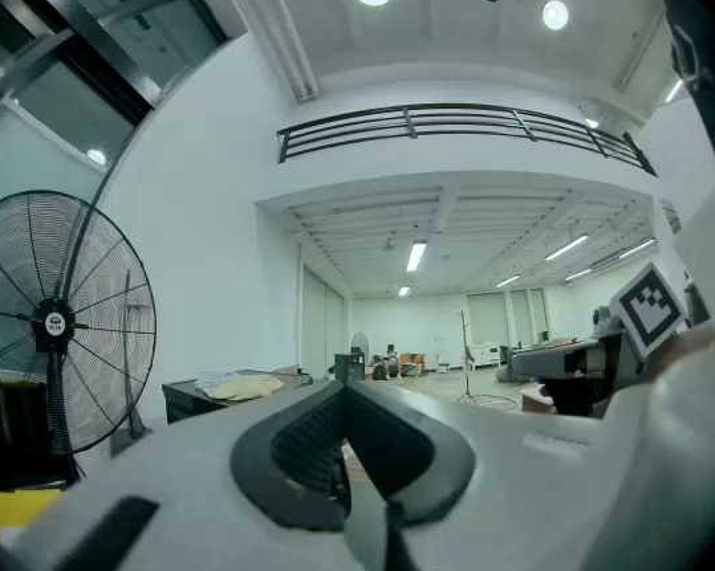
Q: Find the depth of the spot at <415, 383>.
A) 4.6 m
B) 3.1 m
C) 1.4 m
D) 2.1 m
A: A) 4.6 m
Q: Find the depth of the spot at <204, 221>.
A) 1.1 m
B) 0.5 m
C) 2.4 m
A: A) 1.1 m
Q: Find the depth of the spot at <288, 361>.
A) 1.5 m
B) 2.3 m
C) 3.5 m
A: B) 2.3 m
